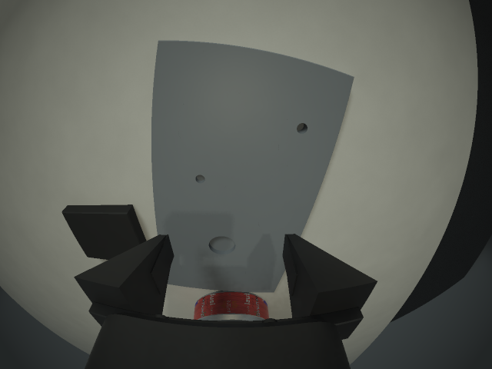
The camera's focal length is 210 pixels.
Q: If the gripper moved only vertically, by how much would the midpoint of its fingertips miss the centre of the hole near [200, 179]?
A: 2.9 cm.
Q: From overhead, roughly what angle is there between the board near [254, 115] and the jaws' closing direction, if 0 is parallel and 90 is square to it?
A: 80°.
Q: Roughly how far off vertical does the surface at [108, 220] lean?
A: 90°.
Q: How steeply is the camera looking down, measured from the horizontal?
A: 60°.
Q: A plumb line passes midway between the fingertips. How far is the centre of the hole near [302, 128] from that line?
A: 7.1 cm.
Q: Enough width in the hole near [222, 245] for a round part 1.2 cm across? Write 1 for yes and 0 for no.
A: 1
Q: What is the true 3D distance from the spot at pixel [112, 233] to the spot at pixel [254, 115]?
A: 13.8 cm.
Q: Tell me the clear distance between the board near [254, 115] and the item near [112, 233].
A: 1.0 cm.
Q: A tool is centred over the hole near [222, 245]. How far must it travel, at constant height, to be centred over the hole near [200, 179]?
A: 5.9 cm.
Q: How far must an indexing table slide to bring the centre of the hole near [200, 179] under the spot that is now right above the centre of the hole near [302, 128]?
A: 6.7 cm.
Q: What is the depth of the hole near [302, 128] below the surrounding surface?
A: 0.7 cm.
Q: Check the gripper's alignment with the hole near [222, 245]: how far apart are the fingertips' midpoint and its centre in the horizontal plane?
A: 3.4 cm.
